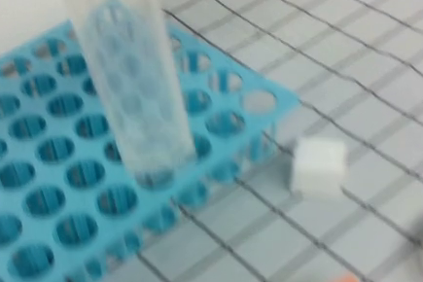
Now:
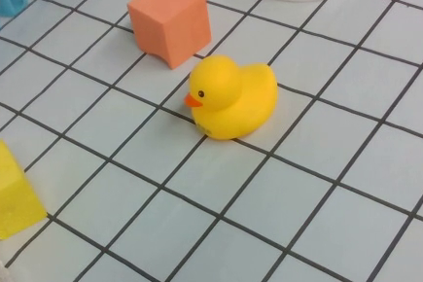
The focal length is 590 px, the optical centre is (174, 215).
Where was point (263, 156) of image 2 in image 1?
out of view
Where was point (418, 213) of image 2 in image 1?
out of view
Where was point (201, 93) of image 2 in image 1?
out of view
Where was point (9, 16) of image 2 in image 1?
[155, 232]
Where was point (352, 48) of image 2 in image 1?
out of view
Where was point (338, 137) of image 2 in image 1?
out of view
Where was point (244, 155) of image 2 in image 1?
out of view
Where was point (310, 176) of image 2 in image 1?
out of view
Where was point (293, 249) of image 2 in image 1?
out of view
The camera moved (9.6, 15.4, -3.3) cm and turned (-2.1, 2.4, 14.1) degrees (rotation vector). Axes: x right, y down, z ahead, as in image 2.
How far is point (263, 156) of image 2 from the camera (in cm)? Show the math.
Match in image 1: out of view, so can't triangulate
Depth ≈ 32.7 cm
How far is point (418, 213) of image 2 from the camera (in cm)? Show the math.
Match in image 1: out of view, so can't triangulate
Depth ≈ 28.8 cm
